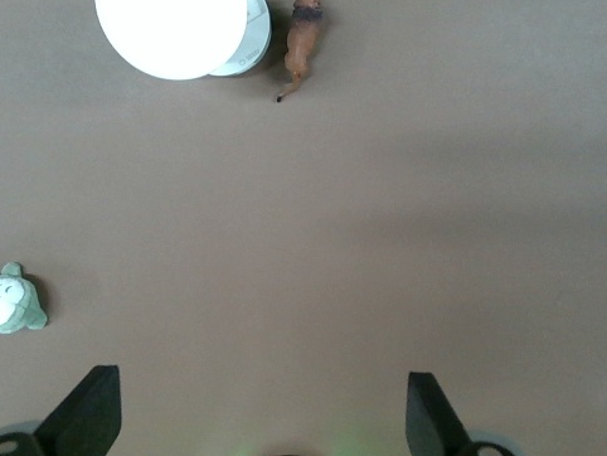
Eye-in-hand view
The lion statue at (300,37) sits 53.0 cm from the camera.
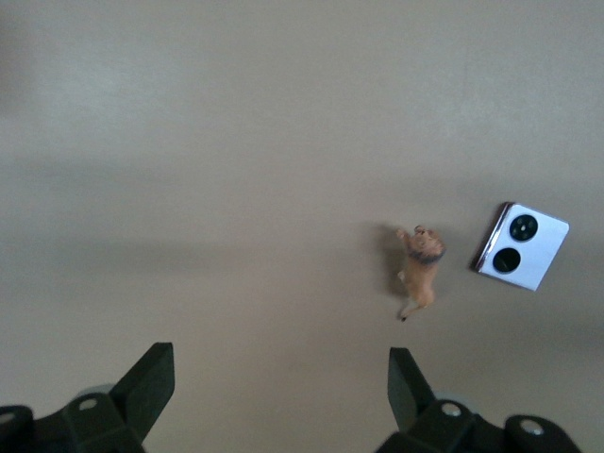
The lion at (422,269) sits 35.6 cm from the camera.
